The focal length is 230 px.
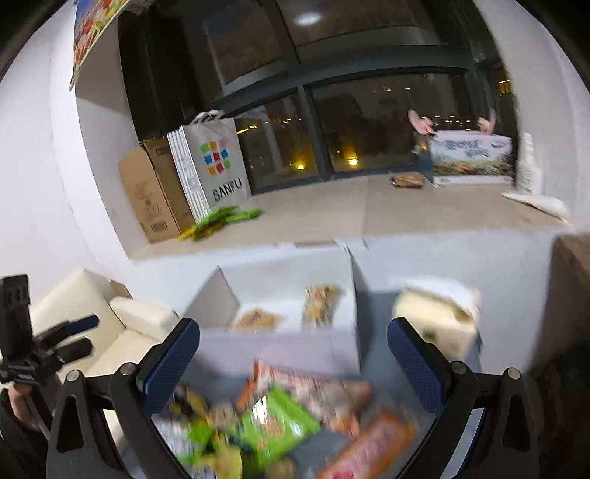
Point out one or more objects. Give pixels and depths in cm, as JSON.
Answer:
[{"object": "cream sofa", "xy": [109, 323], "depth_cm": 95.5}, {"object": "cream tissue box", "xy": [439, 317], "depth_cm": 25.7}, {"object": "long patterned snack bag", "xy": [322, 303], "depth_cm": 39.6}, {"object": "paper bag", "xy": [210, 166], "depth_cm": 81.6}, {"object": "printed box", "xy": [472, 158], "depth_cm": 45.9}, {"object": "white open box", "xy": [280, 350], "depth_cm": 29.3}]

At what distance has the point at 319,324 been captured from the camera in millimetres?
366

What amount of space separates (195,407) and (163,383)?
28.3cm

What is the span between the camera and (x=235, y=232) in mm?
644

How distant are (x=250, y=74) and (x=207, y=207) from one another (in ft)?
2.489

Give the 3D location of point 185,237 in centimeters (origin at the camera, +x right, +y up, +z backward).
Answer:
(-37.4, 6.2, -74.2)

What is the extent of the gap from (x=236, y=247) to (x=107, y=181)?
27.39 inches

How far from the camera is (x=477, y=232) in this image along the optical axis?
313 mm

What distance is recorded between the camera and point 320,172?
91.0 cm

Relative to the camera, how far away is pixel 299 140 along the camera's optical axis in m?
0.875

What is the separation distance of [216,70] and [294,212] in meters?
1.165

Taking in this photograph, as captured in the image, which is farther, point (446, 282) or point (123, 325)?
point (123, 325)

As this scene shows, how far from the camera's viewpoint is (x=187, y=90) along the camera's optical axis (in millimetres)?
1008

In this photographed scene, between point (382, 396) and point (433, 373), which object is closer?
point (433, 373)

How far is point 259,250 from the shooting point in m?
0.505

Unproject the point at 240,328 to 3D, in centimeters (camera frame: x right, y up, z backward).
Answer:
(-10.4, -15.3, -44.8)

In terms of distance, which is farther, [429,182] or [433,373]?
[429,182]

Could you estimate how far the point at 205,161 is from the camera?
79.0cm
